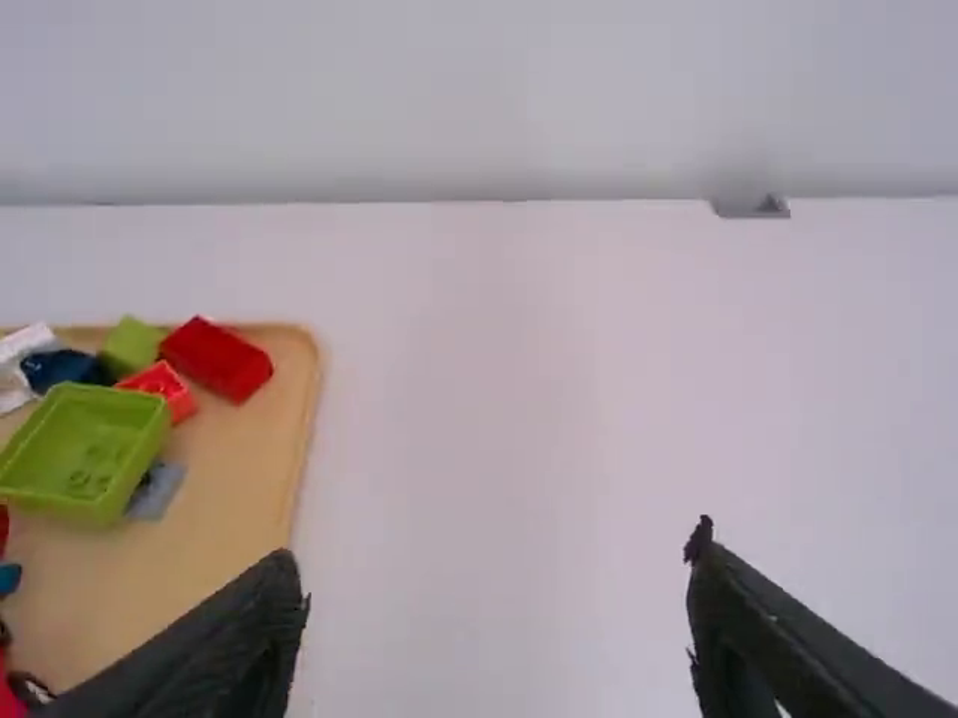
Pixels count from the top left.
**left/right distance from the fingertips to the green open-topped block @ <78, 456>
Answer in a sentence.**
Lining my fingers up with the green open-topped block @ <78, 456> takes a sideways move of 210 millimeters to the left.

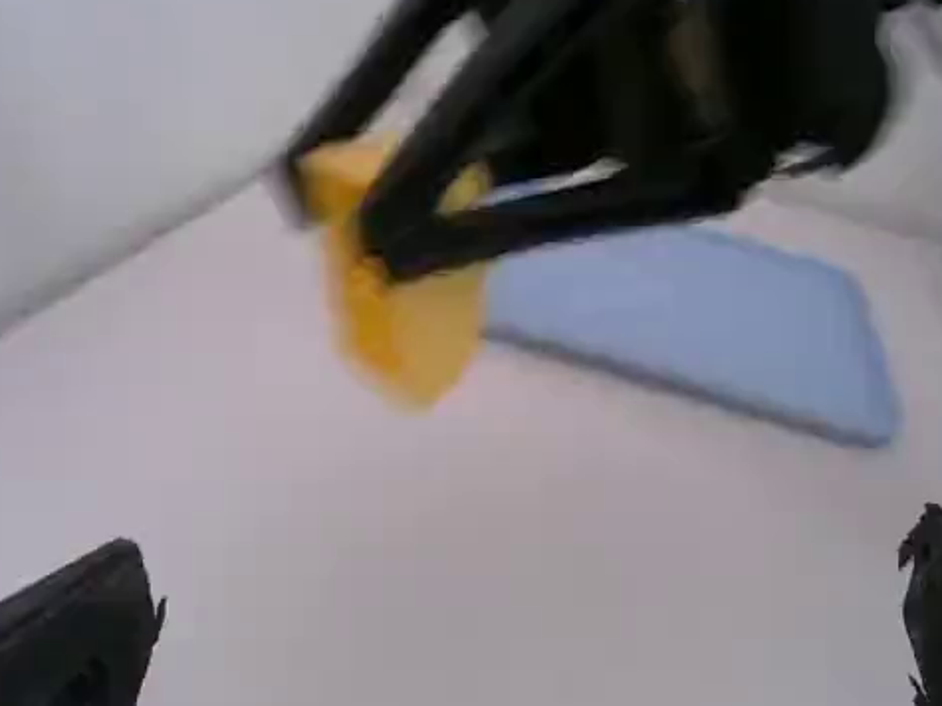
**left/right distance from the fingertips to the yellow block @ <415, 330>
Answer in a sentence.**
Lining my fingers up with the yellow block @ <415, 330> takes a sideways move of 24 millimeters to the left.

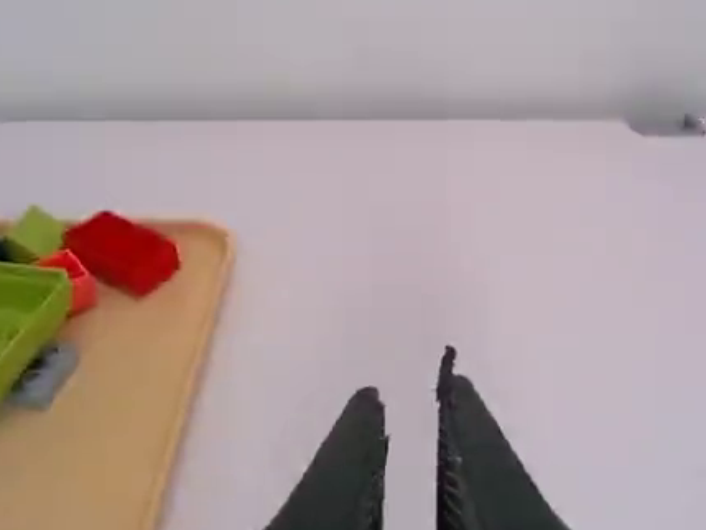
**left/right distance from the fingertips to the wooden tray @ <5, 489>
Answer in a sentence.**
Lining my fingers up with the wooden tray @ <5, 489> takes a sideways move of 174 millimeters to the left.

